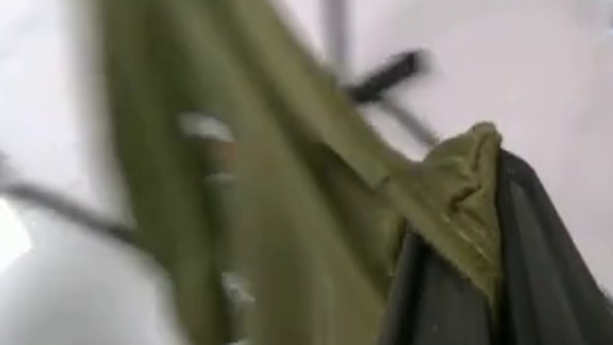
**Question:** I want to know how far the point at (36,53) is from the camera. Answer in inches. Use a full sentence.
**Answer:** Along the camera's viewing axis, the point at (36,53) is 55.7 inches out.

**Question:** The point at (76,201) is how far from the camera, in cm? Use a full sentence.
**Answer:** The point at (76,201) sits 121.5 centimeters from the camera.

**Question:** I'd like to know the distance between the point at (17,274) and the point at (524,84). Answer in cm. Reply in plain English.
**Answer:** Straight-line distance, the point at (17,274) to the point at (524,84): 95.4 centimeters.

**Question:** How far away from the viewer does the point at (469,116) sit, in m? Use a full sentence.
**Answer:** The camera is separated from the point at (469,116) by 1.258 meters.

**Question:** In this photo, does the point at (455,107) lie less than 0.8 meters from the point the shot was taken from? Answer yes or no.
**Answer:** No.

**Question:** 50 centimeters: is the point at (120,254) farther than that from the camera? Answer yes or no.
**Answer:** Yes.

